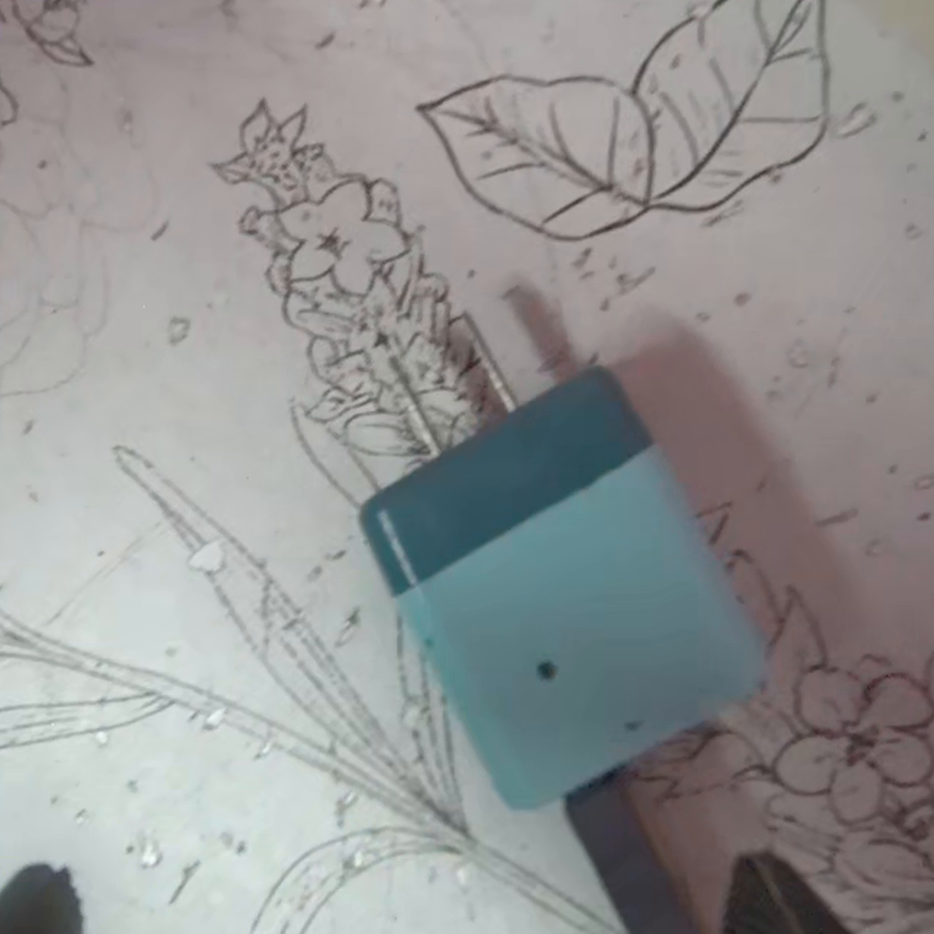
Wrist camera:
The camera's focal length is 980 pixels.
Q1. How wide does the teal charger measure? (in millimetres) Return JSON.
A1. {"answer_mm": 39}

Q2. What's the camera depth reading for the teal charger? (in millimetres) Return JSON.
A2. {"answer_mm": 130}

